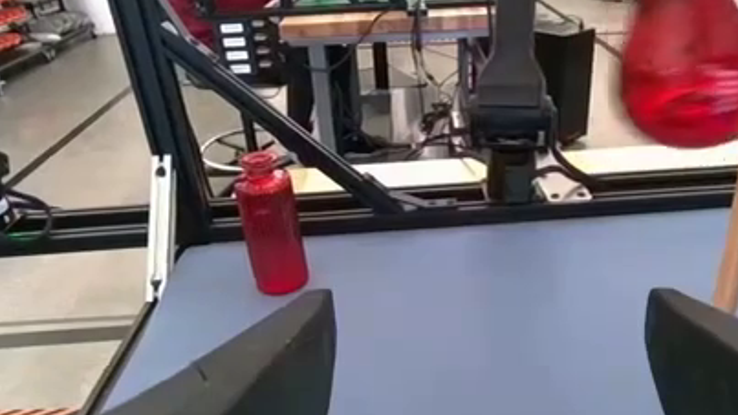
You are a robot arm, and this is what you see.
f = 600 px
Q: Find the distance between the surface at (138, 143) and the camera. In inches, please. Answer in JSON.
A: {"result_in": 131.3}
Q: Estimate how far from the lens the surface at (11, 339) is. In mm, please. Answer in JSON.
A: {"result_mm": 1989}
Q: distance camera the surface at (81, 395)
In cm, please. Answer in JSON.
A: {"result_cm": 172.2}
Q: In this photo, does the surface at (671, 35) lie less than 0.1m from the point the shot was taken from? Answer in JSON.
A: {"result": false}
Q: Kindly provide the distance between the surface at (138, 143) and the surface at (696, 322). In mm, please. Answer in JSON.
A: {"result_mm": 3507}
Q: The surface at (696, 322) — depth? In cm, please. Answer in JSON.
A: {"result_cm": 8.5}
